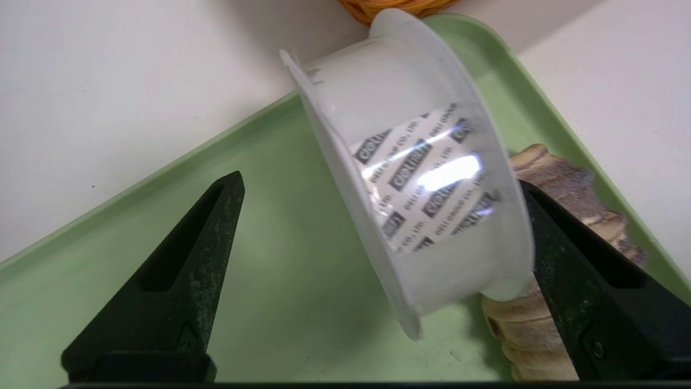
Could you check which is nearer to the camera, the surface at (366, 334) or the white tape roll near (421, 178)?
the white tape roll near (421, 178)
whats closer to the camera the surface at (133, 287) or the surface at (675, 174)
the surface at (133, 287)
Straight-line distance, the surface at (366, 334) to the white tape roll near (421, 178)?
4.5 inches
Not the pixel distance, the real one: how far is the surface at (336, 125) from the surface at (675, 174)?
8.0 inches
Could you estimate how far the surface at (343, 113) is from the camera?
3.3 inches
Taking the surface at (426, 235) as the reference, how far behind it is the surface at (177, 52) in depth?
4.6 inches
